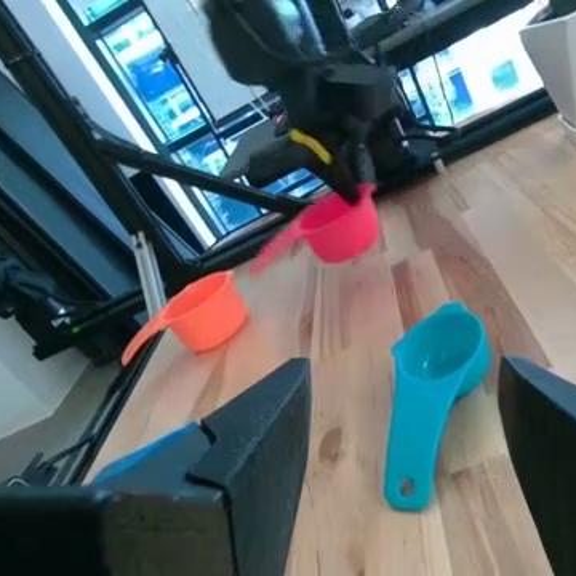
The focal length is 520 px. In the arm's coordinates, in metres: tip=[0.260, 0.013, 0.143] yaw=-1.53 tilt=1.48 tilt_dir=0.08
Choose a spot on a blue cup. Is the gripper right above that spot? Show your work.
Blue cup: pixel (442, 351)
Where the gripper would land: below the image
Gap right in the image ~ -0.017 m
Gap up in the image ~ 0.208 m
Image right, in the arm's axes = (cos(yaw), sin(yaw)) = (cos(-1.53), sin(-1.53)) = (0.041, -0.999)
Image up, in the arm's axes = (-sin(yaw), cos(yaw)) = (0.999, 0.041)
Move = gap right * image right + gap up * image up = -0.017 * (0.041, -0.999) + 0.208 * (0.999, 0.041) = (0.207, 0.026) m
New position = tip + move = (0.260, 0.013) + (0.207, 0.026) = (0.467, 0.039) m
Distance to move = sqrt(0.207**2 + 0.026**2) = 0.209 m
Lined up (within 0.02 m)? 0.209 >= 0.02, so no
